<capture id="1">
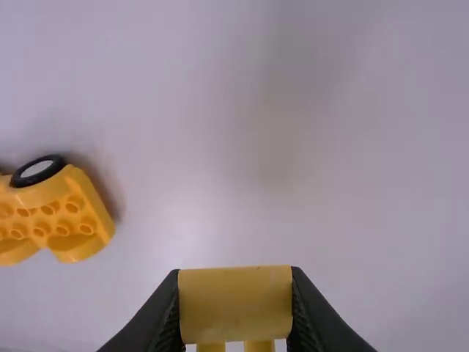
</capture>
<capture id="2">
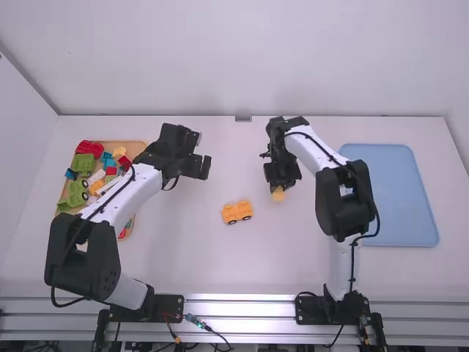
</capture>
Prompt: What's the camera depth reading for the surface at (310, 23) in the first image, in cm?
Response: About 11.6cm

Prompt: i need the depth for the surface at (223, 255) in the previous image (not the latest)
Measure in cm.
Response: About 20.5cm

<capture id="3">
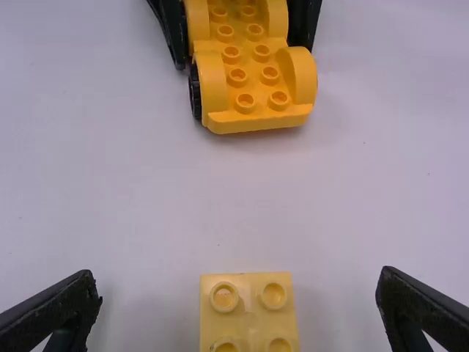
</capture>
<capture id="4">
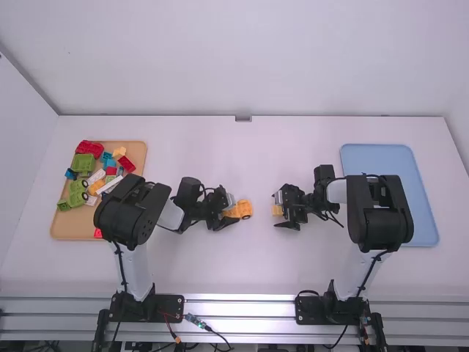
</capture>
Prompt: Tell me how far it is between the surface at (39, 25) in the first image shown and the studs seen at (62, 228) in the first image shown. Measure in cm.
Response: About 10.8cm

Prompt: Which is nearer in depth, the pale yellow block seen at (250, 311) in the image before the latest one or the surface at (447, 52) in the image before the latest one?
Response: The pale yellow block seen at (250, 311) in the image before the latest one

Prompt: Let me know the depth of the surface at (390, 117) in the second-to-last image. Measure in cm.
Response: About 16.8cm

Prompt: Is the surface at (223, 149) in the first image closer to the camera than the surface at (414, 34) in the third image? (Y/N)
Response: Y

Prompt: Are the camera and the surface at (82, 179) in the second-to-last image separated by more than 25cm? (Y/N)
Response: N

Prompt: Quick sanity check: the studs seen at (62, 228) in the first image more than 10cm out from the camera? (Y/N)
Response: Y

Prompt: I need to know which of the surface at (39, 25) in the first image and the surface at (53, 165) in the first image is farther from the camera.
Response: The surface at (53, 165) in the first image

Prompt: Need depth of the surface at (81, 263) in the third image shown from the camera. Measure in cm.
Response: About 11.4cm

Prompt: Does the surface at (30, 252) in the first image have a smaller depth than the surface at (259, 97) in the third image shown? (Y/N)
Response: N

